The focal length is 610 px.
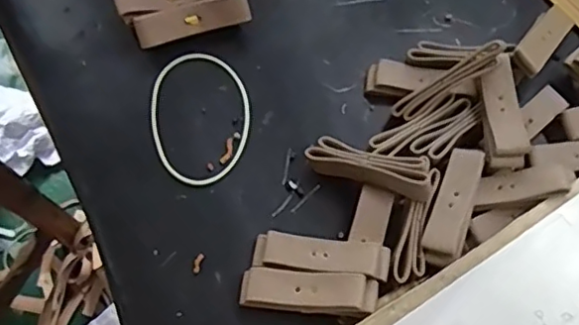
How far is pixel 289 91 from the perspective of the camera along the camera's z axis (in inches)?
14.30

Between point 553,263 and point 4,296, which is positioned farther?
point 4,296

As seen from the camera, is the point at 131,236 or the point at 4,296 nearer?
the point at 131,236

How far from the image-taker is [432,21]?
382 mm

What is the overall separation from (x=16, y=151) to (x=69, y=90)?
2.506 feet

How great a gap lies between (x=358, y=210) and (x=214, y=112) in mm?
101

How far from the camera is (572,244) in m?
0.281

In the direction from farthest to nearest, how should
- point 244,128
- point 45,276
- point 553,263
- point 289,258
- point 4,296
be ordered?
point 45,276 → point 4,296 → point 244,128 → point 289,258 → point 553,263

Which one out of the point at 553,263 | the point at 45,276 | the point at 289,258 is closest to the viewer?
the point at 553,263

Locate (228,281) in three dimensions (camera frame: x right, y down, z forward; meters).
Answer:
(-0.031, 0.062, 0.317)

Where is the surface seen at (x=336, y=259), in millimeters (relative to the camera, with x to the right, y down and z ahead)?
(23, 48, 306)

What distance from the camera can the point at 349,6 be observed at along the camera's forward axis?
0.387 meters

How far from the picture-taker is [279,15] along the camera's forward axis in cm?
38.6

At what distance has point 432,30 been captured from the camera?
0.379 meters

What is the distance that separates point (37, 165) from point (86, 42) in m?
0.775

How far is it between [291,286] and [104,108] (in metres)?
0.154

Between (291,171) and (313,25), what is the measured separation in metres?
0.099

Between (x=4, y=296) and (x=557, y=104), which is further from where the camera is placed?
(x=4, y=296)

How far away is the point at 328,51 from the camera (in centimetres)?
37.3

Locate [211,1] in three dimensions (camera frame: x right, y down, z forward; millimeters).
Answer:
(-46, -96, 364)

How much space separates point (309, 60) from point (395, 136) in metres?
0.075

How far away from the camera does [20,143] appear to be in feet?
3.452

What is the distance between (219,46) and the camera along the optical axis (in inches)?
14.56
